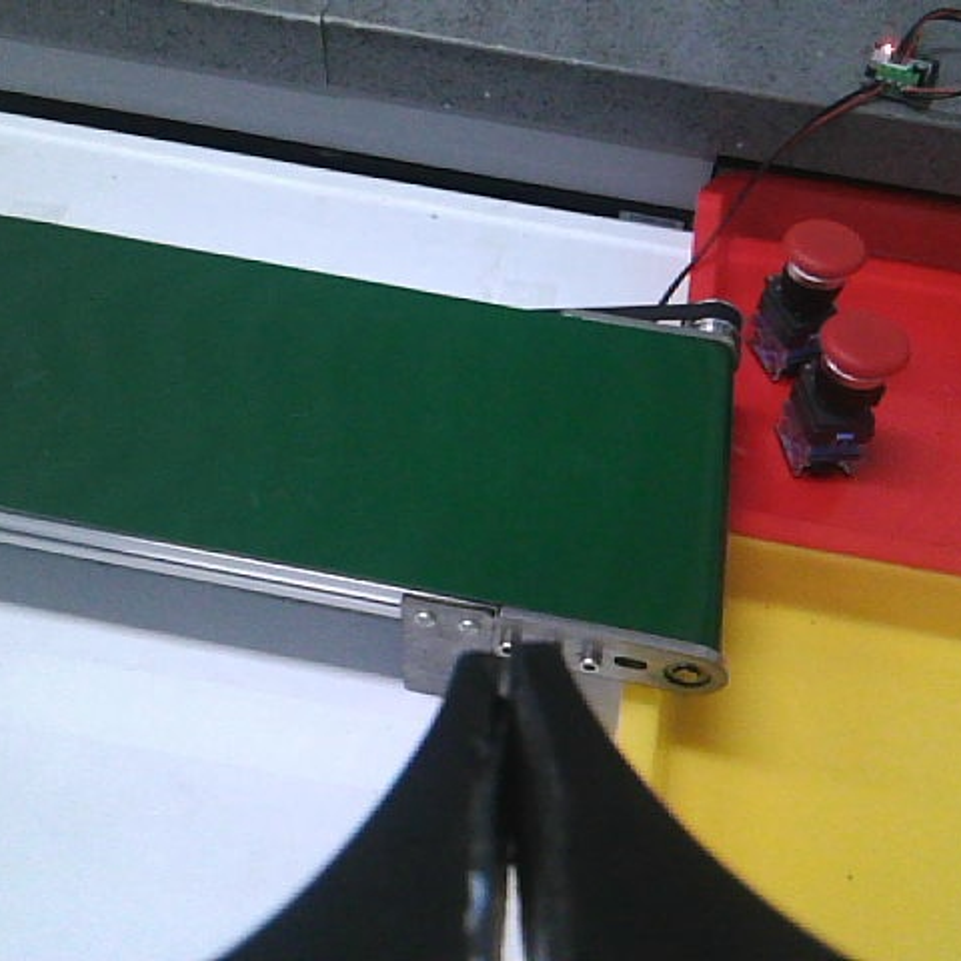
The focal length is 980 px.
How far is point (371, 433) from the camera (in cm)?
38.2
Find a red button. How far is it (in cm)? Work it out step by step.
Location: (823, 249)
Edge pixels: (798, 223), (849, 274)
Apparent size = √((849 - 798)² + (274 - 223)²) = 72 px
Physical size ≈ 3.5 cm
Depth = focal length × physical size / apparent size = 980 × 3.5 / 72 = 47.6 cm
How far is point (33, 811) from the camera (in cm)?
35.4
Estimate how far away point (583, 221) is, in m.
0.583
